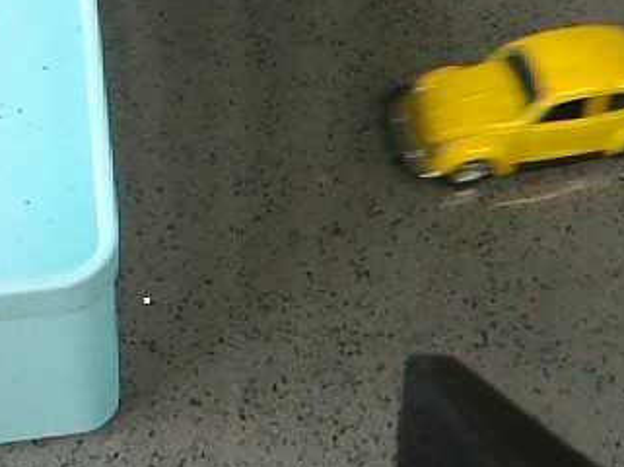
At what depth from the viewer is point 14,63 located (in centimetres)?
40.0

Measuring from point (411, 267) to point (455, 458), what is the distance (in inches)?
10.11

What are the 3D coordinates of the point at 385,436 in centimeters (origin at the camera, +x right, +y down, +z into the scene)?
(2.3, 6.5, 31.7)

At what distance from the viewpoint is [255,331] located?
1.103ft

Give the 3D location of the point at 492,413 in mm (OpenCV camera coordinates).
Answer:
(18, 18, 101)

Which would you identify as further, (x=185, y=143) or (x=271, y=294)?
(x=185, y=143)

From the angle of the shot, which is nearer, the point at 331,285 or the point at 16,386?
the point at 16,386

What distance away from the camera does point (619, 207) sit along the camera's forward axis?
378 millimetres

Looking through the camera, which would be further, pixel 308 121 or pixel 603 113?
pixel 308 121

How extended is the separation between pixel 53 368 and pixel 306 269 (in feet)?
0.398

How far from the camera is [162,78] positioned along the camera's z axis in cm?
40.6

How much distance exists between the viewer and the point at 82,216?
354mm

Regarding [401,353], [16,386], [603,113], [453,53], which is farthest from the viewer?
[453,53]

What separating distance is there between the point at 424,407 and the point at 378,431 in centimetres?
21.3

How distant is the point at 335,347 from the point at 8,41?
0.663 feet

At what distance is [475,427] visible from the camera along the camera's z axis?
0.322ft

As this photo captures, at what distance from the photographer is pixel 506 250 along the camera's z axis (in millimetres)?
364

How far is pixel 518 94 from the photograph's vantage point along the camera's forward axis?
14.01 inches

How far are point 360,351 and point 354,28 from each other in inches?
6.39

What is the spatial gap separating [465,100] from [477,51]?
0.073 m

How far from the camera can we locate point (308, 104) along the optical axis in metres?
0.401

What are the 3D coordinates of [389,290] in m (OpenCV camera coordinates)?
(0.028, 0.020, 0.350)

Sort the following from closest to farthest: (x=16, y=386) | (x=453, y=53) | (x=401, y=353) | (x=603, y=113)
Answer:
(x=16, y=386) → (x=401, y=353) → (x=603, y=113) → (x=453, y=53)
